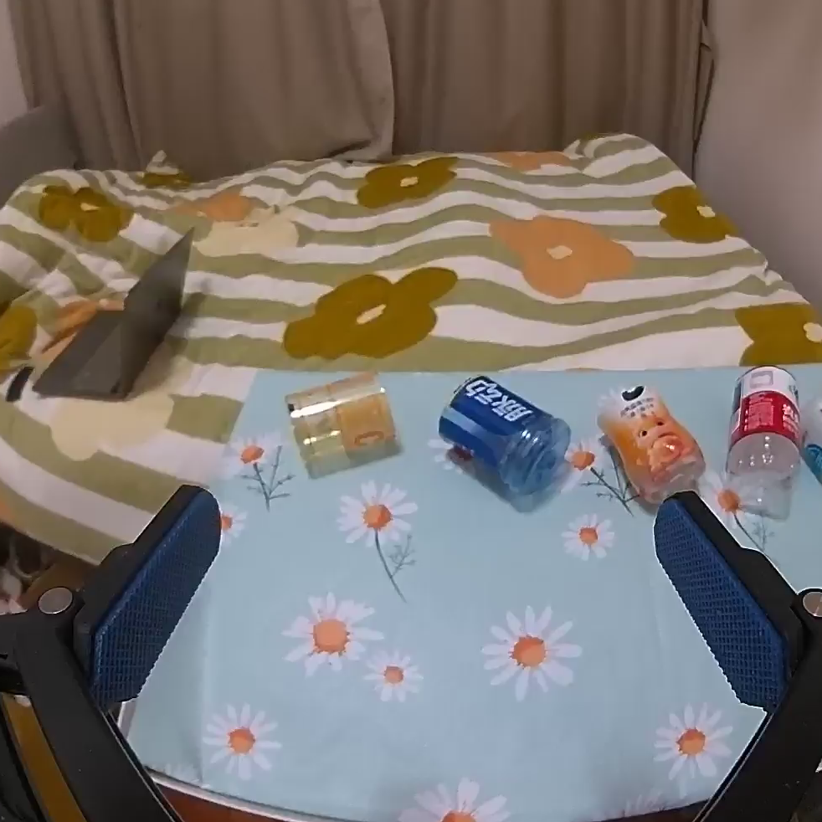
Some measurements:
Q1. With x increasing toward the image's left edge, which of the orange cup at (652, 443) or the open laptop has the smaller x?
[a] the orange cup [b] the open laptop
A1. a

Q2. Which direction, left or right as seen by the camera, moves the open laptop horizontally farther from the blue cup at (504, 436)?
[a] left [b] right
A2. a

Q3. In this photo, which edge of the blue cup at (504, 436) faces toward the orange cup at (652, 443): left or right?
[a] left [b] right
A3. b

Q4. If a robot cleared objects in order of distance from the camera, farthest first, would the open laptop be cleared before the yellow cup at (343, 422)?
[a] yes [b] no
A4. a

